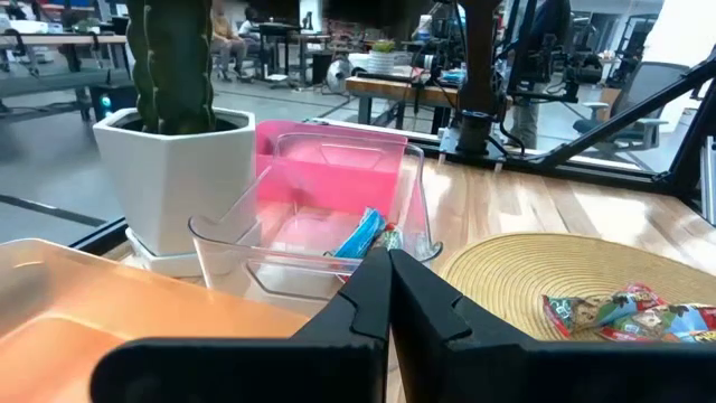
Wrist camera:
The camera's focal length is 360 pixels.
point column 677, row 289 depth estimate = 38 cm
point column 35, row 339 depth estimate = 27 cm
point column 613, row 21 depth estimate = 379 cm
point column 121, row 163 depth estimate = 31 cm
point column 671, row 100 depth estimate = 61 cm
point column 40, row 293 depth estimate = 30 cm
